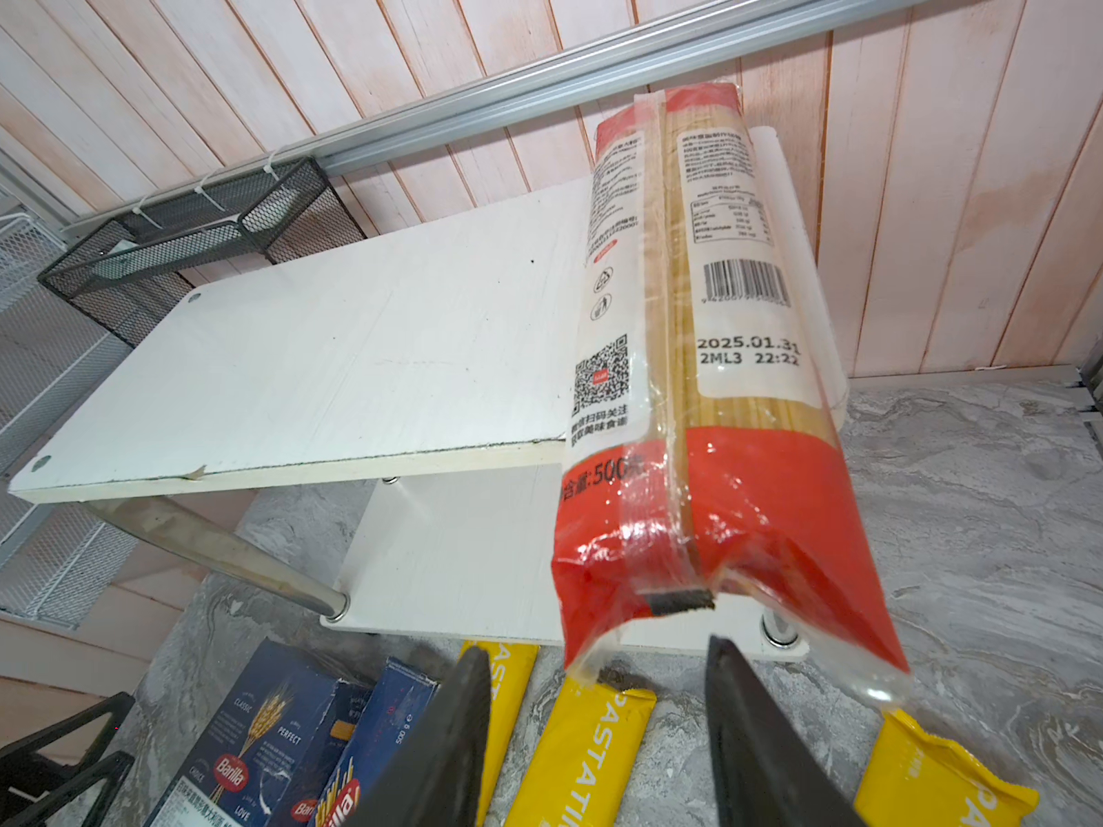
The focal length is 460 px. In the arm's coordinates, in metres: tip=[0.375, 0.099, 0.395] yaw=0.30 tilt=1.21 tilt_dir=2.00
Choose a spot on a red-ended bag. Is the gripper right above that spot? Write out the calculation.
Red-ended bag: pixel (749, 500)
Where the gripper would land: (749, 807)
Gap right in the image ≈ 0.037 m
Gap up in the image ≈ 0.035 m
Image right, in the arm's axes = (cos(yaw), sin(yaw)) = (cos(0.30), sin(0.30)) = (0.955, 0.296)
Image up, in the arm's axes = (-sin(yaw), cos(yaw)) = (-0.296, 0.955)
Move = gap right × image right + gap up × image up = 0.037 × (0.955, 0.296) + 0.035 × (-0.296, 0.955) = (0.025, 0.044) m
Goal = tip + move = (0.375, 0.099) + (0.025, 0.044) = (0.400, 0.143) m
Distance to move = √(0.025² + 0.044²) = 0.051 m
Lined up (within 0.02 m)? 0.051 ≥ 0.02, so no
